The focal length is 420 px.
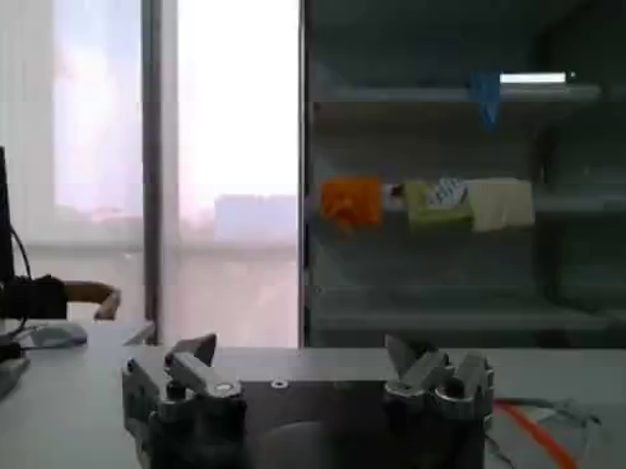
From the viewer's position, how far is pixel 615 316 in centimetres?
134.1

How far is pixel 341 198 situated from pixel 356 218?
0.251 feet

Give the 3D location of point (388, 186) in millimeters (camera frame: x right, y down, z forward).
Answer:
(236, -152, 1371)

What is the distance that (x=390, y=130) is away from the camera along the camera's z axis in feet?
5.46

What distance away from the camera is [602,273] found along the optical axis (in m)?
1.39

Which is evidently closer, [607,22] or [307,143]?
[307,143]

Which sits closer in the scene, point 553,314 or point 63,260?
point 553,314

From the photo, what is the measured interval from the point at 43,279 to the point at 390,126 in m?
1.53

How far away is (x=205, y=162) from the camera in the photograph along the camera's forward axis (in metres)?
1.87

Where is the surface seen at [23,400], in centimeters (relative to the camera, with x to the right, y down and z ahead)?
(-37.8, 21.8, 51.3)

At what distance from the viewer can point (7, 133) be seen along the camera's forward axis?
6.110 ft

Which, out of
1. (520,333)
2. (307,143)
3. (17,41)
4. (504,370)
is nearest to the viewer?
(504,370)

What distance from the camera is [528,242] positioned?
169.4 centimetres

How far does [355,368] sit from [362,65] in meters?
1.36

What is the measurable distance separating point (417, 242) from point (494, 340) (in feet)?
1.52

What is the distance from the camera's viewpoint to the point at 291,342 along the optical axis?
1.86 m

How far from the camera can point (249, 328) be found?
1881 millimetres

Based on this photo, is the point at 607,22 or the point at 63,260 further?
the point at 63,260

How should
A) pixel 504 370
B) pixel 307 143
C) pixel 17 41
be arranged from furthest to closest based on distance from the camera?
pixel 17 41, pixel 307 143, pixel 504 370

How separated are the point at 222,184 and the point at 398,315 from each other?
0.99 m

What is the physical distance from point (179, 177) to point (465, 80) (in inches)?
49.86

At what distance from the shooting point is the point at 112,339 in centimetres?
79.6

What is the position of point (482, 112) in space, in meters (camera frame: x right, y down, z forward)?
(0.509, -0.368, 1.320)
